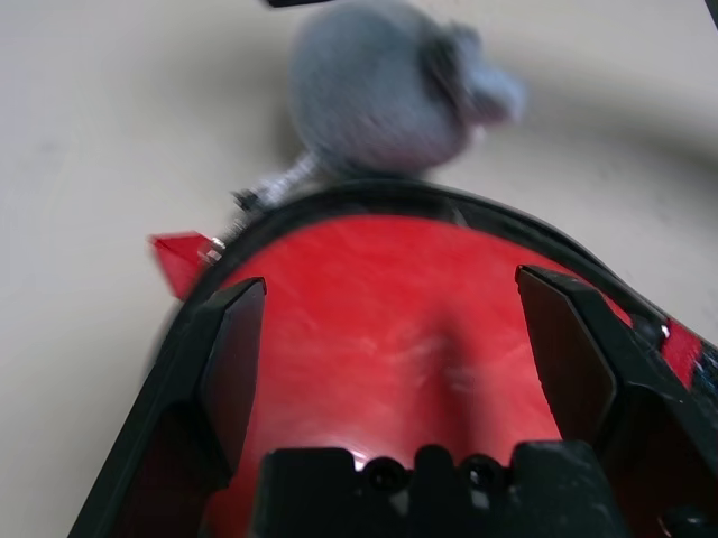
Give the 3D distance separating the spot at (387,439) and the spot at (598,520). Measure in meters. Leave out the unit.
0.075
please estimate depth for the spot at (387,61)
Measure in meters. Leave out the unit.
0.166
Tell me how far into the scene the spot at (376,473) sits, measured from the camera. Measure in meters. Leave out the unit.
0.062
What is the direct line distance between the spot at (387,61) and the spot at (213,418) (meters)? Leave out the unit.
0.141
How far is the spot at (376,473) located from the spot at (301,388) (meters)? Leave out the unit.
0.068
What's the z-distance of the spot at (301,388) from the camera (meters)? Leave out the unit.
0.128
